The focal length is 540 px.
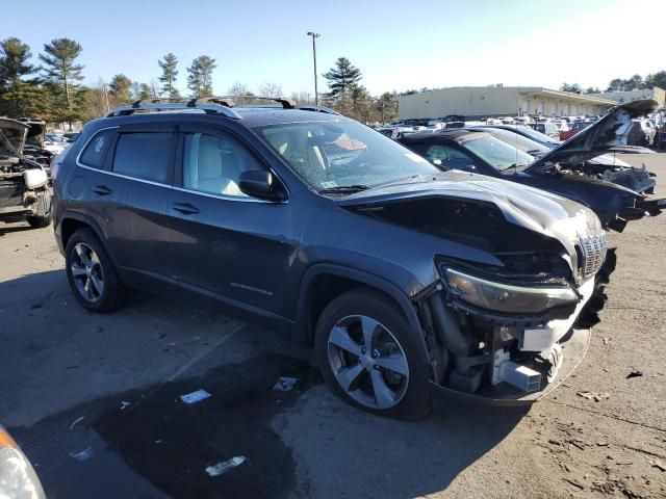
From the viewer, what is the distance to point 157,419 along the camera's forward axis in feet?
11.4

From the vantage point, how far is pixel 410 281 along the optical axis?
9.69ft

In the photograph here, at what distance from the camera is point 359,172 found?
398 centimetres

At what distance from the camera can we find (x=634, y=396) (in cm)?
359

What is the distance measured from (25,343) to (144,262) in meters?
1.27

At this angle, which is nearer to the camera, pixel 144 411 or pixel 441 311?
pixel 441 311

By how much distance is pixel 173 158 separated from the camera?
4398 millimetres

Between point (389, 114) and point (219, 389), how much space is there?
3124 inches

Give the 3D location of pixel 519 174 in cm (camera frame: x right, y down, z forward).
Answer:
(240, -97, 696)

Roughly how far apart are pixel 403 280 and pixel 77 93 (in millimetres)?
72457

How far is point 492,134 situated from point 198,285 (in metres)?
6.16

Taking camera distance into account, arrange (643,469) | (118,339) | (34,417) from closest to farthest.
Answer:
(643,469) → (34,417) → (118,339)

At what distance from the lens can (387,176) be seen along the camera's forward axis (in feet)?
13.3

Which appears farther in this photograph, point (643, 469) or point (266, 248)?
point (266, 248)

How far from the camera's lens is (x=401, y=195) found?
10.3 feet

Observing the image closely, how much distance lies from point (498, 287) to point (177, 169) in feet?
9.06

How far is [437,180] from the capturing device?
150 inches

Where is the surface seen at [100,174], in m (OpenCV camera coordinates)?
(-2.18, -0.71, 5.09)

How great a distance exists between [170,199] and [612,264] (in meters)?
3.41

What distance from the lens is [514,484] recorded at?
110 inches

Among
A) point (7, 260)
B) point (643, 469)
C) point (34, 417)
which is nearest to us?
point (643, 469)

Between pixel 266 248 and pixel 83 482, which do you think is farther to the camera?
pixel 266 248

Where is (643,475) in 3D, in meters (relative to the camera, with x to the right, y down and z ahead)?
(1.61, 1.17, 2.81)
